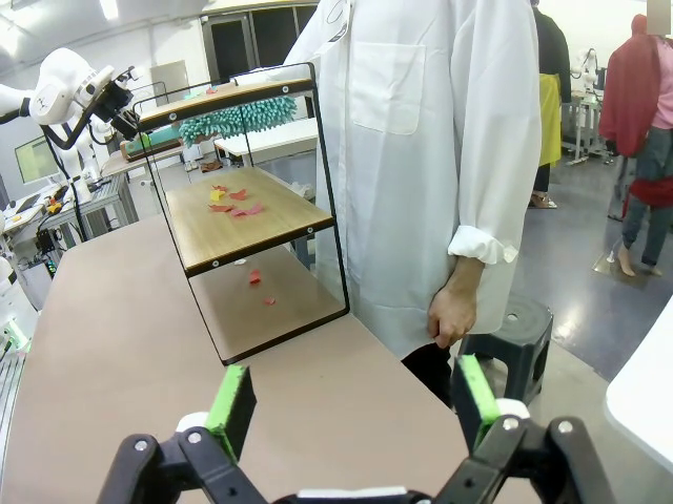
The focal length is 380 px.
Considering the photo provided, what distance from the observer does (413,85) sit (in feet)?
1.605

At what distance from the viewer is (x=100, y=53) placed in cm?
435.2

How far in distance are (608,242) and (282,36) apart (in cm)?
586.0

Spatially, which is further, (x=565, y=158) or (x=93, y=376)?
(x=565, y=158)

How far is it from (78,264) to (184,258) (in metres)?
0.689

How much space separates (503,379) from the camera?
1.268 metres

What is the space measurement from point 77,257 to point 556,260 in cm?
230.6

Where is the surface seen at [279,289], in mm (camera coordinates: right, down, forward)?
(-104, 51, 671)

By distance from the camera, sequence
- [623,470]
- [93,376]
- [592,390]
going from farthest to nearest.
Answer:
1. [592,390]
2. [623,470]
3. [93,376]

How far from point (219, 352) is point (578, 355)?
1469 millimetres

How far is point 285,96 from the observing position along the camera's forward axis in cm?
44.3

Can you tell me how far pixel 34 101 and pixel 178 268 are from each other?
53.4 centimetres

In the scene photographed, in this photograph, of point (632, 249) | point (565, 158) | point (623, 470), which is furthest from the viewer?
point (565, 158)

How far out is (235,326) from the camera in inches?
23.24

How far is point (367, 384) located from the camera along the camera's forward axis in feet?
1.486

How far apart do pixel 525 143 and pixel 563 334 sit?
1379 millimetres

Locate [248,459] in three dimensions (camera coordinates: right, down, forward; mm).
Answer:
(-98, 220, 372)

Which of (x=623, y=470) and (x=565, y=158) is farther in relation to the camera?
(x=565, y=158)

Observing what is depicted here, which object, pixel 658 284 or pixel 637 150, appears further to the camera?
pixel 658 284

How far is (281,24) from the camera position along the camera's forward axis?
18.210 ft

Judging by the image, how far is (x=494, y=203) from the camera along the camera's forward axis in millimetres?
509

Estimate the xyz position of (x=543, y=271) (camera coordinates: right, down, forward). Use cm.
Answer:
(115.8, 5.9, 191.9)

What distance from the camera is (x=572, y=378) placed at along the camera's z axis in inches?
49.35
